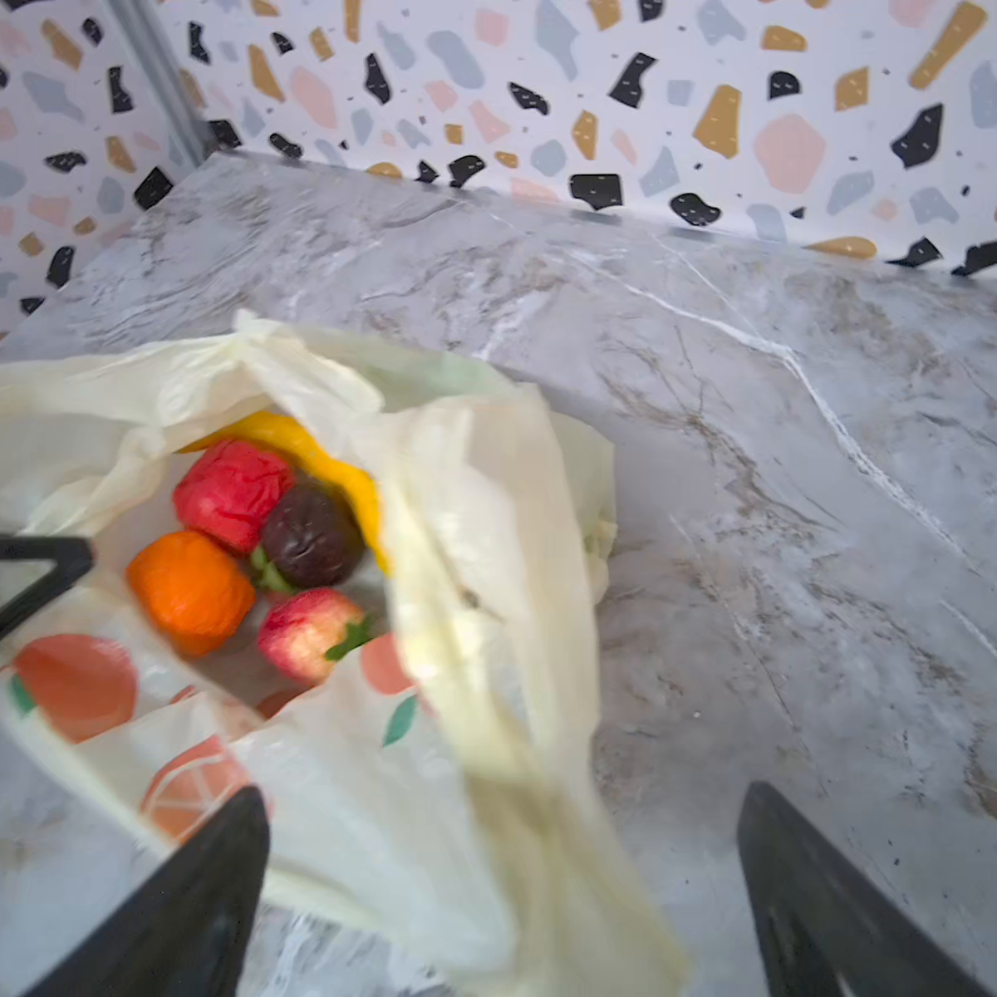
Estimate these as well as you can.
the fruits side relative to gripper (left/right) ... left
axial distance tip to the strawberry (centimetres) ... 18.0
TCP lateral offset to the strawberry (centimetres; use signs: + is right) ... -10.8
